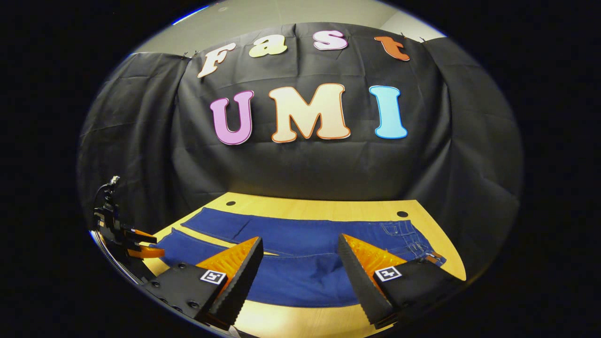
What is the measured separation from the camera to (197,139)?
0.721 metres

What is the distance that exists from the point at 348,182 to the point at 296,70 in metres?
0.668

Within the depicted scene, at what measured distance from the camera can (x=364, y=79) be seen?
0.522 m

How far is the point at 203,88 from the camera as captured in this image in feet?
2.037

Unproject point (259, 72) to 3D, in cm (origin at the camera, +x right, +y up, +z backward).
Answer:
(-20.2, 56.0, -57.1)

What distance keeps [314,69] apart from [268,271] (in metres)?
0.877

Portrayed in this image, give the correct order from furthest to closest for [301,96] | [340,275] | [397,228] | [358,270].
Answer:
[301,96]
[397,228]
[340,275]
[358,270]

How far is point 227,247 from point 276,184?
44.4cm

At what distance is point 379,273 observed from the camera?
2.51 inches

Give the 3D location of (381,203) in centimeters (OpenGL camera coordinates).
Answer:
(40.0, -17.1, -66.1)

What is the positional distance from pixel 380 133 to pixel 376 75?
1.071 ft

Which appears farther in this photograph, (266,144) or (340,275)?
(266,144)

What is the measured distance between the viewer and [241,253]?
104 mm

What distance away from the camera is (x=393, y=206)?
2.010ft

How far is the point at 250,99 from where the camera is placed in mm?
629

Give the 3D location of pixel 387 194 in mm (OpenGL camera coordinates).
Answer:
(459, -129, -700)

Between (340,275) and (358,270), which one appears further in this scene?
(340,275)

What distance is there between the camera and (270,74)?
57.2cm

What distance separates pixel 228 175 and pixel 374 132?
79.8 centimetres

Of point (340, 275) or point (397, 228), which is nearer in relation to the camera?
point (340, 275)

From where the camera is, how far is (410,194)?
0.678 m

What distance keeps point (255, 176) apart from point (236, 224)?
1.041 ft

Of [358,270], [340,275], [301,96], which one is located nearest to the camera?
[358,270]
